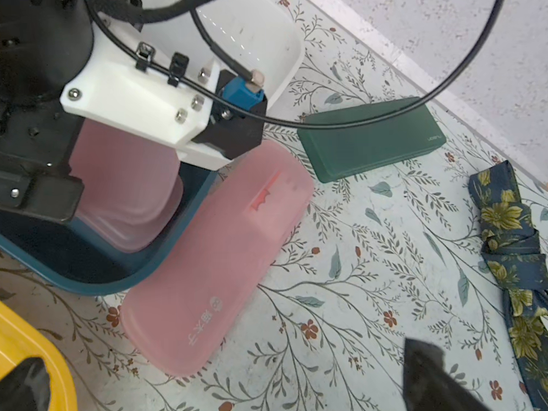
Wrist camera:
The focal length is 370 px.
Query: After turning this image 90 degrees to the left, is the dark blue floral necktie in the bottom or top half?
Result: top
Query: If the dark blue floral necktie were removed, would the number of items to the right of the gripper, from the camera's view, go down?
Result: yes
